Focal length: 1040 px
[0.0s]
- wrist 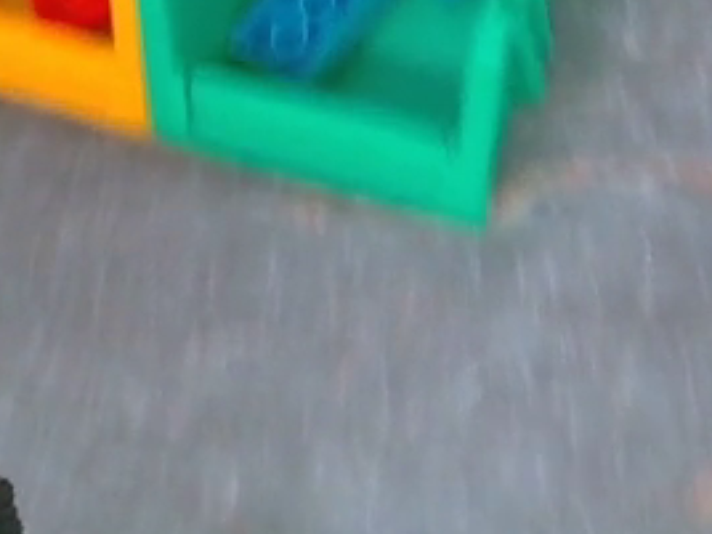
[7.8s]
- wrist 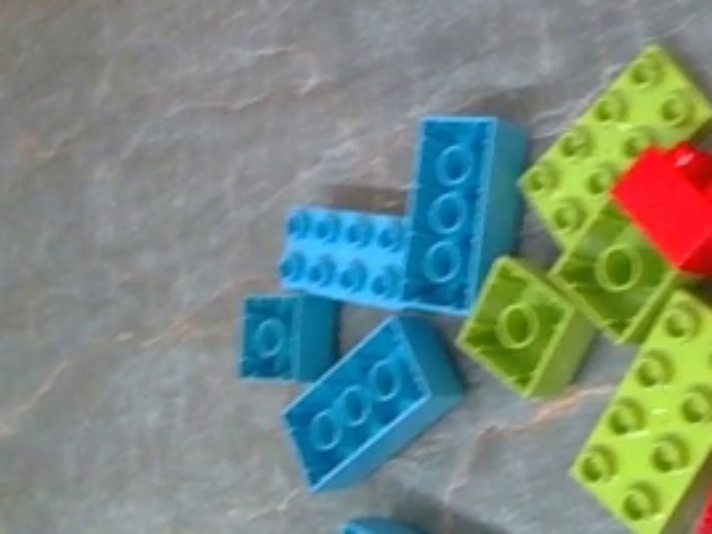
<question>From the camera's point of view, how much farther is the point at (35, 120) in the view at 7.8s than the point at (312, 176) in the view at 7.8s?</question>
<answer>158 mm</answer>
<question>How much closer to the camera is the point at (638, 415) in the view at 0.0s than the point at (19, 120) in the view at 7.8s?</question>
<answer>268 mm</answer>
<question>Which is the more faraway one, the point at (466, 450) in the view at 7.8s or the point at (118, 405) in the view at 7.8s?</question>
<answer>the point at (118, 405) in the view at 7.8s</answer>
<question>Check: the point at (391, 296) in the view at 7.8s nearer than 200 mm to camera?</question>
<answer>no</answer>
